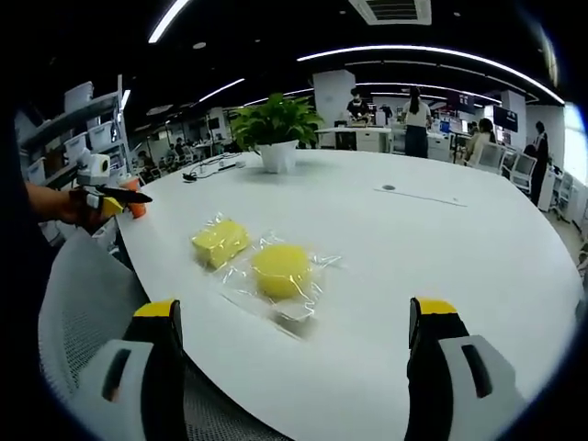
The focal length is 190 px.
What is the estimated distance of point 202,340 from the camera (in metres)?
0.183

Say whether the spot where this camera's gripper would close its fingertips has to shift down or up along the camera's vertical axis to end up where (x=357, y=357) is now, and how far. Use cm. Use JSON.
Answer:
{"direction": "down", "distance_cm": 8.9}

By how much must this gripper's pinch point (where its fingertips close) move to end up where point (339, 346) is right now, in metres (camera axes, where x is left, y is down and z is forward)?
(-0.036, 0.083, 0.042)

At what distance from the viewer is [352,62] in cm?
374.7

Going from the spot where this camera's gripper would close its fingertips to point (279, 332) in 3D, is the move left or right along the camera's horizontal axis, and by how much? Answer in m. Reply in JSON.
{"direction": "left", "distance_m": 0.030}

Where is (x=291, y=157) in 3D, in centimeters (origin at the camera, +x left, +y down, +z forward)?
(1.6, -25.2, 79.0)

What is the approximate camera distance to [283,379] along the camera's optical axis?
141mm

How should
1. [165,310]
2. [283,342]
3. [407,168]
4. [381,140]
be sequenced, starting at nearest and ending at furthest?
1. [165,310]
2. [283,342]
3. [407,168]
4. [381,140]

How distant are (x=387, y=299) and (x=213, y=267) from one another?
0.280 meters

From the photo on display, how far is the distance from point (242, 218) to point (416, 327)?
450 millimetres

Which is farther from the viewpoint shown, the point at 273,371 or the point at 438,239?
the point at 438,239

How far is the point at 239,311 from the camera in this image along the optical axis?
0.226 metres

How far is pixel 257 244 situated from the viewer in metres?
0.364

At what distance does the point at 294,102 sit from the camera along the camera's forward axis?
2.221ft

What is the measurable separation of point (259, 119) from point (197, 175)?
638mm

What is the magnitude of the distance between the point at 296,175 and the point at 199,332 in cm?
68.2

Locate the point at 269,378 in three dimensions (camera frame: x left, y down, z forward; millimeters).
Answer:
(26, 162, 142)

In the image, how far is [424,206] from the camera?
42.3cm

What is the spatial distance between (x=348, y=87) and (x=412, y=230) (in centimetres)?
558.5

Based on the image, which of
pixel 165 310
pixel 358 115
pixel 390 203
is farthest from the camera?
pixel 358 115

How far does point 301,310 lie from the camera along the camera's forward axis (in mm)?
218

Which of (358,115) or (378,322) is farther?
(358,115)

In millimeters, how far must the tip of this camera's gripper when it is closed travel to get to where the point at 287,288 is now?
112

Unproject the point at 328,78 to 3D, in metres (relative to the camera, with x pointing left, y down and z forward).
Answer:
(-0.937, -3.964, 4.444)

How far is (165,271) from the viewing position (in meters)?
0.305

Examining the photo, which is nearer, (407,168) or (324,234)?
(324,234)

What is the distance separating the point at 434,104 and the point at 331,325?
6943 millimetres
